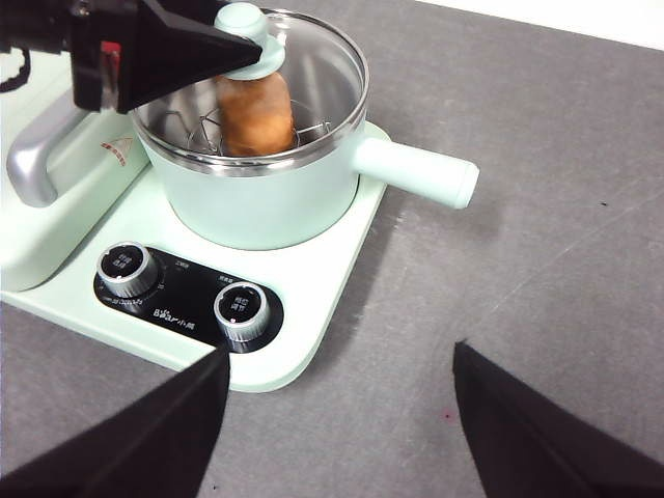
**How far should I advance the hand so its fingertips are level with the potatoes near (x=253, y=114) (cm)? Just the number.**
20.9

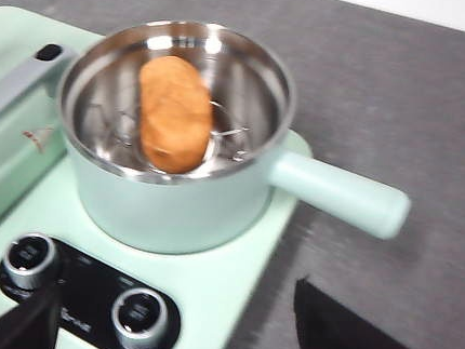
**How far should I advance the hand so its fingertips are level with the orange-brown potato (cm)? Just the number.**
20.7

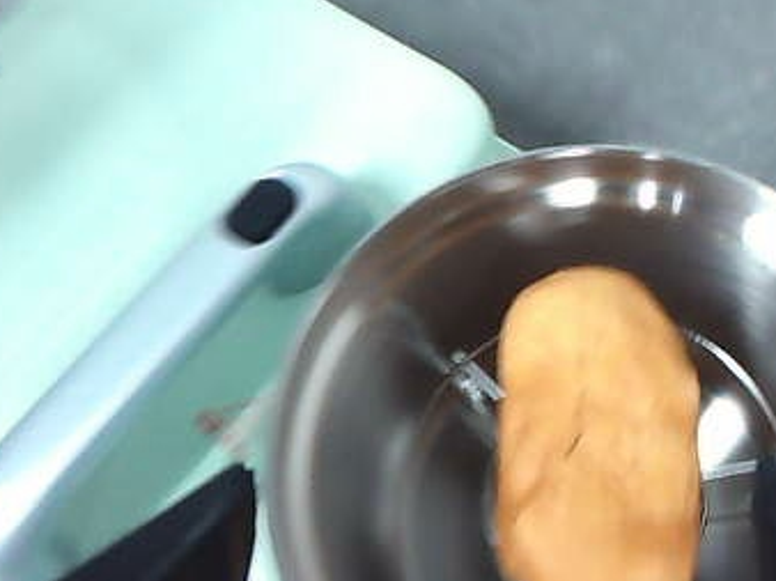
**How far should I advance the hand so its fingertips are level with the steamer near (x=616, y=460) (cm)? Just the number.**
9.4

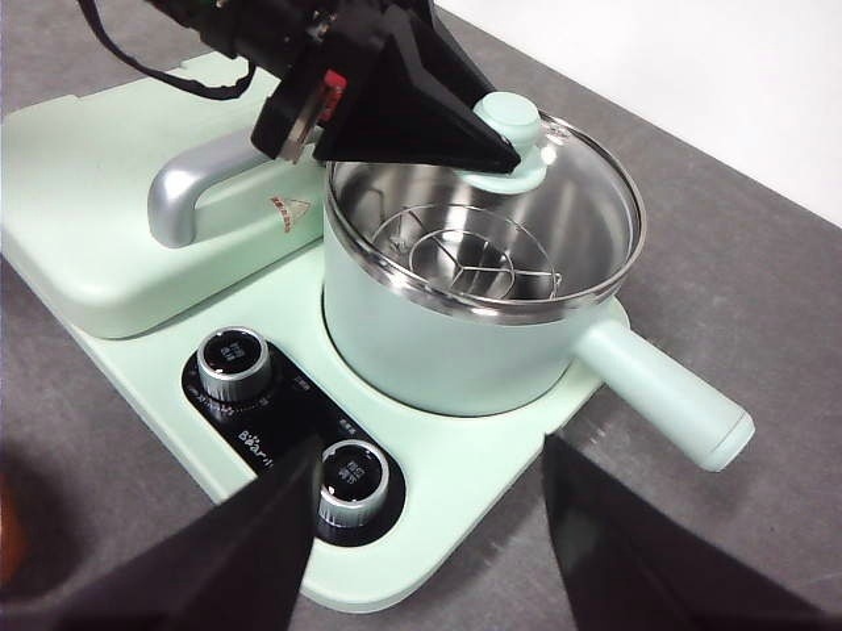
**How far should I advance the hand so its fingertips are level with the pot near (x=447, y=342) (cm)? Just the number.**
13.5

